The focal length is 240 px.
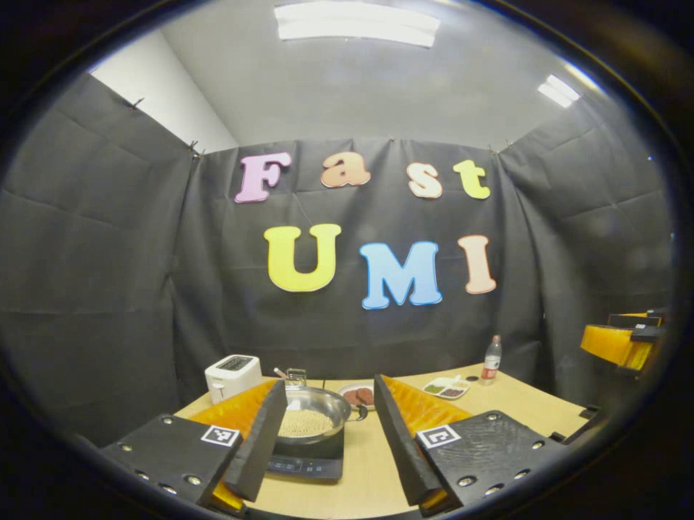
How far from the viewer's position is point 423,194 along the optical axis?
1143 millimetres

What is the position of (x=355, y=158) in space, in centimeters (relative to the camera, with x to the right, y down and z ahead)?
(5.4, -65.0, 119.1)

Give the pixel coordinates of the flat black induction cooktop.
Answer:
(309, 462)

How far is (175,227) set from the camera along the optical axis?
3.298 feet

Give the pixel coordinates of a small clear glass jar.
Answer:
(296, 376)

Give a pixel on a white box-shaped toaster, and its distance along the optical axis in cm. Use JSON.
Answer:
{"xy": [233, 375], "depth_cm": 57.0}

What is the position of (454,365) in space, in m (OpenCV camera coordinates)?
(0.553, 0.600, 0.967)

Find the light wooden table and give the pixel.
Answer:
[368,469]

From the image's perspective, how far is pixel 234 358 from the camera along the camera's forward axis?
28.59 inches

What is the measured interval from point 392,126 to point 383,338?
257.1 centimetres

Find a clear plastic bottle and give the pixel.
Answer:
(491, 359)

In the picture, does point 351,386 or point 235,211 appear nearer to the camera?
point 351,386

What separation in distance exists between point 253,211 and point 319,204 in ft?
1.122

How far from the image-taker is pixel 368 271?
3.436 ft

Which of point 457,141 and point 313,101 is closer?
point 313,101

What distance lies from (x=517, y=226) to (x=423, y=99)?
188.8cm

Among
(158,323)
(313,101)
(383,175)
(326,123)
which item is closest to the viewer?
(158,323)

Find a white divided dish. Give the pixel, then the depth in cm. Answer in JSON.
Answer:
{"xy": [445, 388], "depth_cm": 69.9}

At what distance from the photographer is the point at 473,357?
97.2cm

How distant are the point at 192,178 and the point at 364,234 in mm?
1107

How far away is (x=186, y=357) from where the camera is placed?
2.874ft

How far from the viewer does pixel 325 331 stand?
991mm

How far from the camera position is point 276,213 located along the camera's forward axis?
108.5cm
